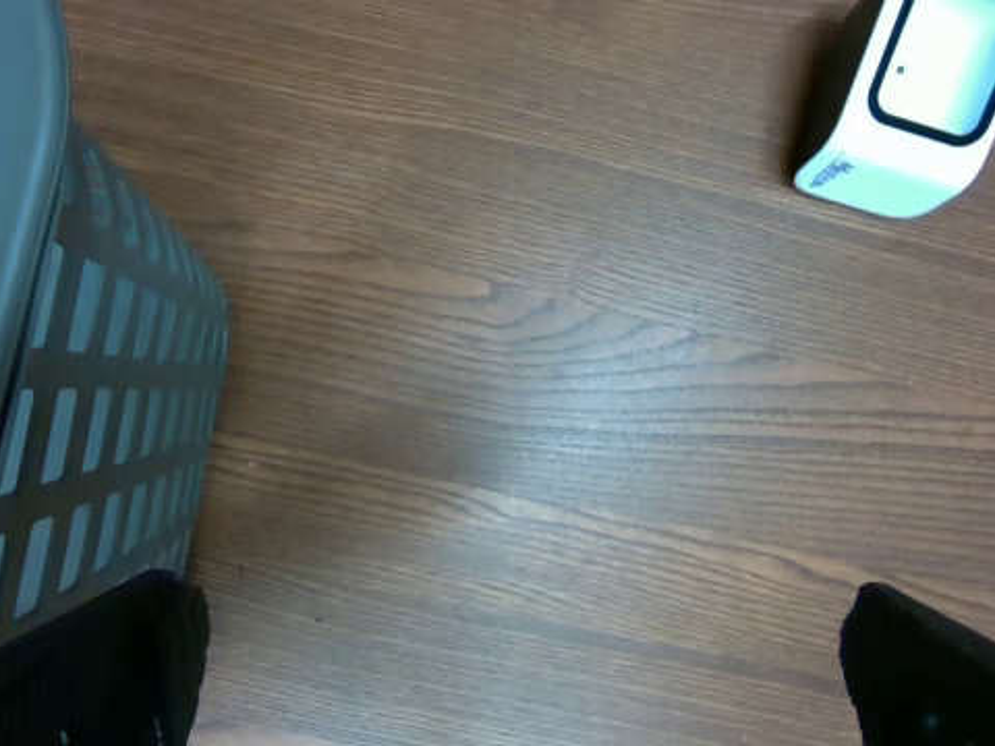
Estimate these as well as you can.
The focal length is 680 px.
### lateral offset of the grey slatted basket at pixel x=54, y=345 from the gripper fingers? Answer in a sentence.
To line the gripper up with the grey slatted basket at pixel x=54, y=345, it needs to move 4.7 inches left.

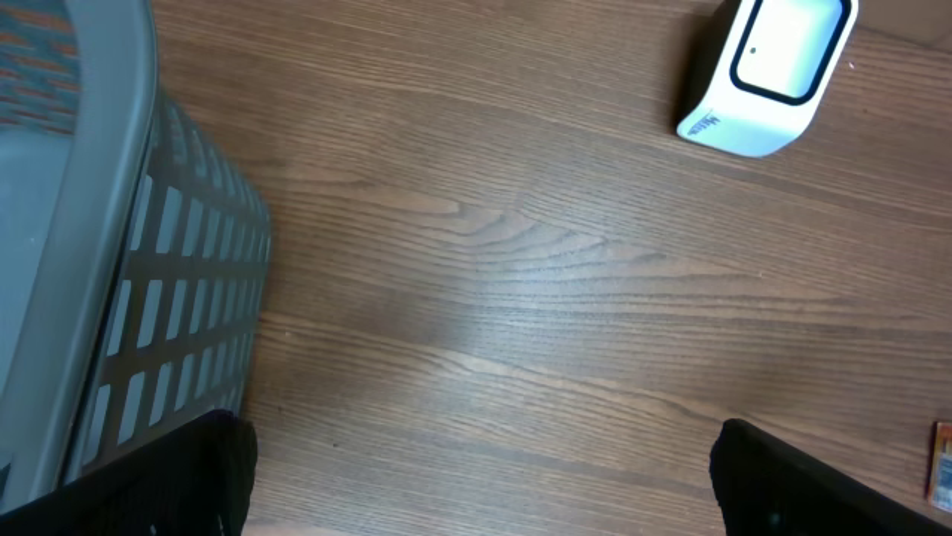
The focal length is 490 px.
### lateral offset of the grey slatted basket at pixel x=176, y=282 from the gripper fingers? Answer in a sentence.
To line the gripper up with the grey slatted basket at pixel x=176, y=282, it needs to move 5.0 inches left.

